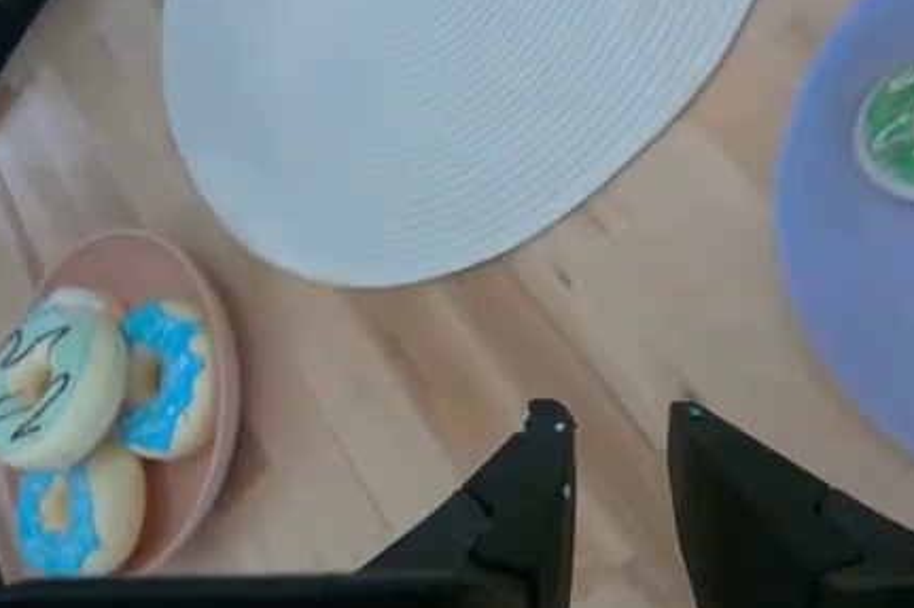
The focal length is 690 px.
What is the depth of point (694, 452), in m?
0.09
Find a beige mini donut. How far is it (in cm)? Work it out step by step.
Location: (174, 369)
Edge pixels: (167, 458), (170, 302)
Size in pixels = sqrt((170 - 167)^2 + (458 - 302)^2) = 156 px
True size ≈ 7.9 cm
Distance from the camera = focal length * true size / size in pixels = 690 * 7.9 / 156 = 34.9 cm
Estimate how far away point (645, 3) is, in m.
0.29
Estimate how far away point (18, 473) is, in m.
0.40
